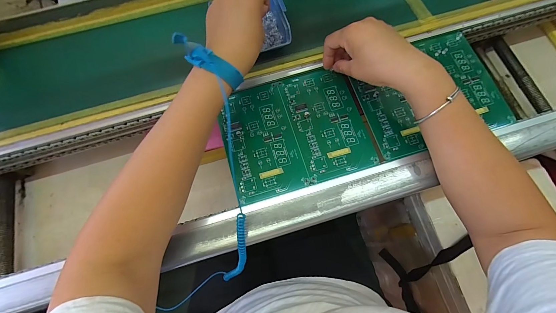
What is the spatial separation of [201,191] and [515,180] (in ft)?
1.421

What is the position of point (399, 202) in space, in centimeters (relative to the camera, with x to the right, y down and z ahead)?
(30.6, 11.6, 64.3)

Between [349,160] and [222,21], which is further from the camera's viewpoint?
[349,160]

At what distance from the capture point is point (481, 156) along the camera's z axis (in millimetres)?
284

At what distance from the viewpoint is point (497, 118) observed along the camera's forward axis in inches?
14.93

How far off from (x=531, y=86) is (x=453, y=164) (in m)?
0.361

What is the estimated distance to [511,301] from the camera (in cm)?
24.8

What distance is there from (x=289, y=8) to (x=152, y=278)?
0.491 meters

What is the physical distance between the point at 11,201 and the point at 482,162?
703mm

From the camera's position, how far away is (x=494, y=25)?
1.476 feet

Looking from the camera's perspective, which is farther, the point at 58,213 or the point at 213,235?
the point at 58,213

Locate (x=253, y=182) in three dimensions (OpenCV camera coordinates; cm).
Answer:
(-3.4, 3.5, 35.3)

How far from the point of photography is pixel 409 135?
1.218ft

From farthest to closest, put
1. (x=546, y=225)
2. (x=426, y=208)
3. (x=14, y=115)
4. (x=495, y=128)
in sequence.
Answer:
(x=426, y=208), (x=14, y=115), (x=495, y=128), (x=546, y=225)

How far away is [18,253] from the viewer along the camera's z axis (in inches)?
16.33

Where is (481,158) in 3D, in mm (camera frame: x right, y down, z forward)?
(226, 2, 283)

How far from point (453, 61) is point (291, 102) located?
27.5cm

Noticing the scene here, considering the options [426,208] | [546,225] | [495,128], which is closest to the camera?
[546,225]

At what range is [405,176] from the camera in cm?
34.1

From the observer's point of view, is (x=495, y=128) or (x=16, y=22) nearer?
(x=495, y=128)

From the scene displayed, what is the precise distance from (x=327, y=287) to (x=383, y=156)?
231 millimetres

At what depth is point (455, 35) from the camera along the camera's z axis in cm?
43.3

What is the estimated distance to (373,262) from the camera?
974 mm
